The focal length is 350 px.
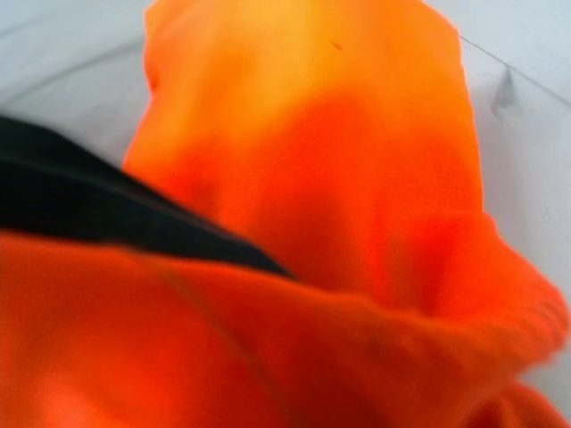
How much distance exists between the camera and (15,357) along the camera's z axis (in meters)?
0.07

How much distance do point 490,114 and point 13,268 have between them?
0.19m

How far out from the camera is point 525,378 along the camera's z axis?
0.12 metres

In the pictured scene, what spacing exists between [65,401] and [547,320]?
0.12 meters

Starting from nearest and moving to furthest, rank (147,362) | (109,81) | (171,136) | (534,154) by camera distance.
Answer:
(147,362) → (171,136) → (534,154) → (109,81)

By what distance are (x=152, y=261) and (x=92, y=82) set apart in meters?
0.16

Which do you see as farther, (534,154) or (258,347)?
(534,154)

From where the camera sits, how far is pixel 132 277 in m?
0.08

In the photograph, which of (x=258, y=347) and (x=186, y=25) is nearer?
(x=258, y=347)

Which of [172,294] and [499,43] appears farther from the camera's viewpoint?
[499,43]

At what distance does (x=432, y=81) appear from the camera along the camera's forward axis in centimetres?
15.0

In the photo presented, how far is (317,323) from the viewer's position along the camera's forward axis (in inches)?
3.12

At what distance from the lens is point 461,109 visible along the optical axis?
0.15m

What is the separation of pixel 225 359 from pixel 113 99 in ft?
0.54

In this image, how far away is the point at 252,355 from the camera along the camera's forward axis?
7.8 cm

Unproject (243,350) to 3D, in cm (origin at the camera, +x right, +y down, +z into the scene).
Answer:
(-0.8, 3.0, 7.8)

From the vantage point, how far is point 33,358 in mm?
71

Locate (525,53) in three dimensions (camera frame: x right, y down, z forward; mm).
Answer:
(126, -83, 177)

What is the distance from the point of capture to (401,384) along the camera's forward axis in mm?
80

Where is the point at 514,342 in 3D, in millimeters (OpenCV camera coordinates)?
(59, 32, 88)

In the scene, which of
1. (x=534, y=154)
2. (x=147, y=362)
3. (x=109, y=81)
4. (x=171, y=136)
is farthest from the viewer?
(x=109, y=81)

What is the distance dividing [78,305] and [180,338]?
0.078ft

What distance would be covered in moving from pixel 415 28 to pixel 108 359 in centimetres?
17.7
